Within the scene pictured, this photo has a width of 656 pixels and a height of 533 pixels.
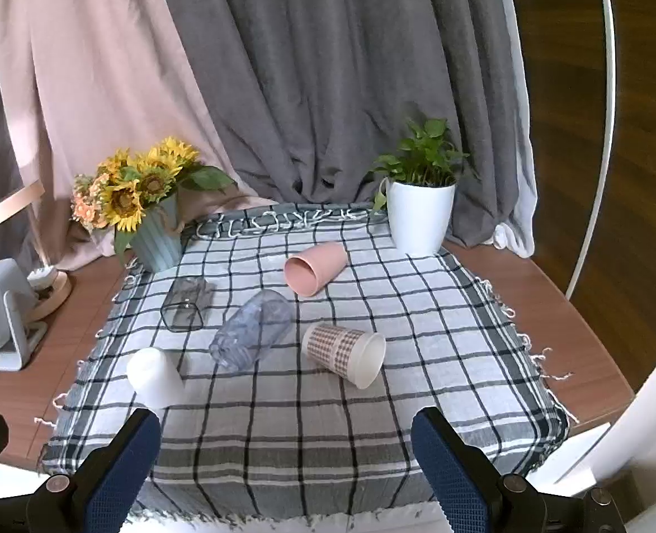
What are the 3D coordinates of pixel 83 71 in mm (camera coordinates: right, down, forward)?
(-499, -455, 520)

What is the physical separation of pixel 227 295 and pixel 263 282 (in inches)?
2.82

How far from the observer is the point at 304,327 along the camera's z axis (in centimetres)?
51.9

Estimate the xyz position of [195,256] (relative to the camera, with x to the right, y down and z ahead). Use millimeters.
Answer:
(-294, -28, 733)

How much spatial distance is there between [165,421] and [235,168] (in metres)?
0.63

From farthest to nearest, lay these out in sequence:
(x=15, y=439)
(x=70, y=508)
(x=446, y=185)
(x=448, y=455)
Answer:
(x=446, y=185)
(x=15, y=439)
(x=448, y=455)
(x=70, y=508)

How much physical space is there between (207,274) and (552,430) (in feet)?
2.15

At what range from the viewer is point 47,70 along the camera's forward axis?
0.49 m

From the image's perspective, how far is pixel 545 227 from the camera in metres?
0.63

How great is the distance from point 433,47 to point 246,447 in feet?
2.45

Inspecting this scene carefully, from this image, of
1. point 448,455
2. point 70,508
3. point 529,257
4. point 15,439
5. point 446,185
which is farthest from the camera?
point 529,257

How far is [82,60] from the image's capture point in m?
0.51

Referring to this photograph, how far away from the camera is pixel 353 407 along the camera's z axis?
0.39 meters

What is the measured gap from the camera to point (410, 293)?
1.916 ft

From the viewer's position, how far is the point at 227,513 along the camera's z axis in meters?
0.36

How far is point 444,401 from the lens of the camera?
0.39m

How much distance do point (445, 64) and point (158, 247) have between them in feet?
2.30

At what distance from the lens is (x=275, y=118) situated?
68.6 centimetres

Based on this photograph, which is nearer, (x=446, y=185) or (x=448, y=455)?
(x=448, y=455)

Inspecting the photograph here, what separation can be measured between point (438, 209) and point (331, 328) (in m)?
0.34

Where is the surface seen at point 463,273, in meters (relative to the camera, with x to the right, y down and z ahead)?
(0.259, 0.006, 0.623)

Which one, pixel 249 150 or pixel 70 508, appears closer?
pixel 70 508

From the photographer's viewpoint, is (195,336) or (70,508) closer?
(70,508)
